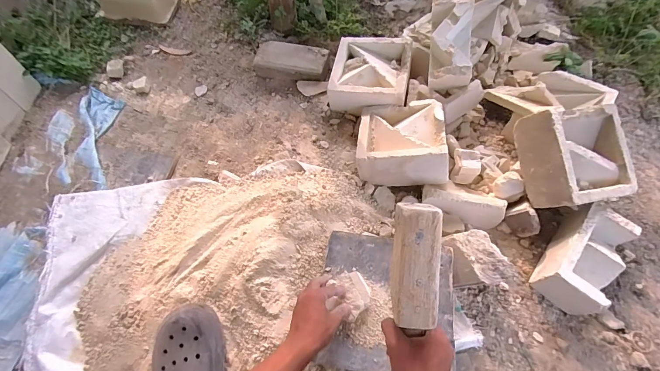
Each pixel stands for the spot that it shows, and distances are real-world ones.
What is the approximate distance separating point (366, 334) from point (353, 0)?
99.8 centimetres

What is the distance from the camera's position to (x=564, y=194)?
25.05 inches

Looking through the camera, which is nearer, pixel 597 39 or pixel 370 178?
pixel 370 178

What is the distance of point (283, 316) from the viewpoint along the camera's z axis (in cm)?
59.8

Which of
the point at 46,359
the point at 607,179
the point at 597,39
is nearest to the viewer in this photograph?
the point at 46,359

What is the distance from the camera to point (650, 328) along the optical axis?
0.626m

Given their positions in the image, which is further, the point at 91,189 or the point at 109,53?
the point at 109,53

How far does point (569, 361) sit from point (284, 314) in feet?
1.765

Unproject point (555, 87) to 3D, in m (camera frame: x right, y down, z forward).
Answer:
(0.583, -0.254, 0.841)

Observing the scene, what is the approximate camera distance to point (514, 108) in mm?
839

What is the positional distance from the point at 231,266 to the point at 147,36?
35.95 inches

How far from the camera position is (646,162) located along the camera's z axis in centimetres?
80.3

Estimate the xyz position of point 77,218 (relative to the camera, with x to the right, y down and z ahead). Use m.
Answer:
(-0.563, 0.073, 0.724)

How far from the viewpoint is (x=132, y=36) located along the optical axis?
3.583ft

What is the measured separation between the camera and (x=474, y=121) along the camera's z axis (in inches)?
35.11

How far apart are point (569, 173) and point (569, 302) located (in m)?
0.256

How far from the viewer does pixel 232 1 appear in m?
1.167

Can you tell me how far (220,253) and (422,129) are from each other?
52.0 cm

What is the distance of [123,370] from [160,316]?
106 mm

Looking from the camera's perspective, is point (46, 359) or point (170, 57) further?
point (170, 57)

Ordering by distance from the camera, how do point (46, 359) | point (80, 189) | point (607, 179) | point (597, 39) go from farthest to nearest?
point (597, 39) → point (80, 189) → point (607, 179) → point (46, 359)

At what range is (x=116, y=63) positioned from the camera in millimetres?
982

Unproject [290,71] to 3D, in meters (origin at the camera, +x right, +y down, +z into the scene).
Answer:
(-0.114, -0.329, 0.935)
